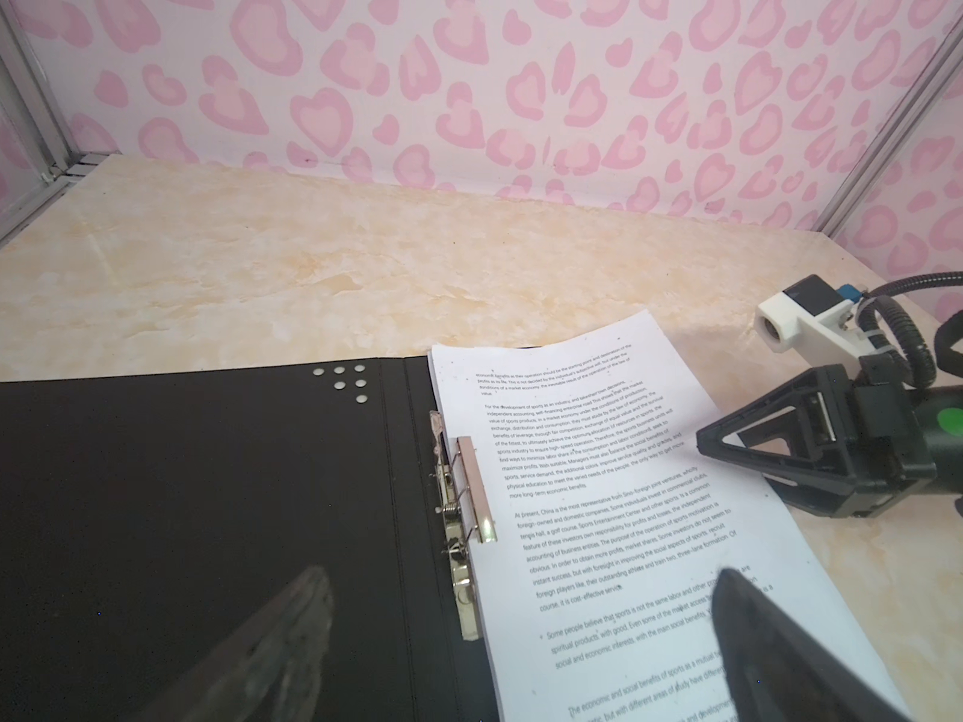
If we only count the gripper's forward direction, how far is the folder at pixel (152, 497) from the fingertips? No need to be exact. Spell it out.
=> four inches
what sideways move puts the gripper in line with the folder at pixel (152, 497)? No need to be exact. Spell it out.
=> eight inches to the left
